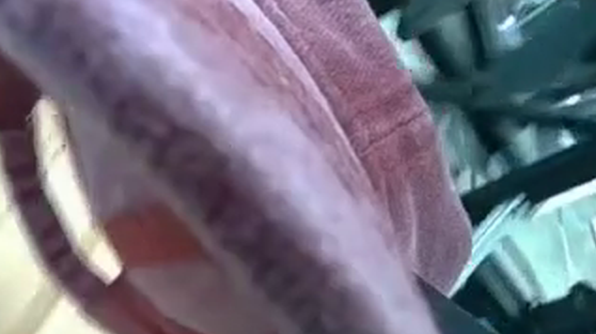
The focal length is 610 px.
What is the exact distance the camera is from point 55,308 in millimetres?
292

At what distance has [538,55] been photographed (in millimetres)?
183

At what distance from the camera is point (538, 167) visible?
0.683 m

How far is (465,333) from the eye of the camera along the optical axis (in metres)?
0.080

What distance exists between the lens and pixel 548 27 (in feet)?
0.598
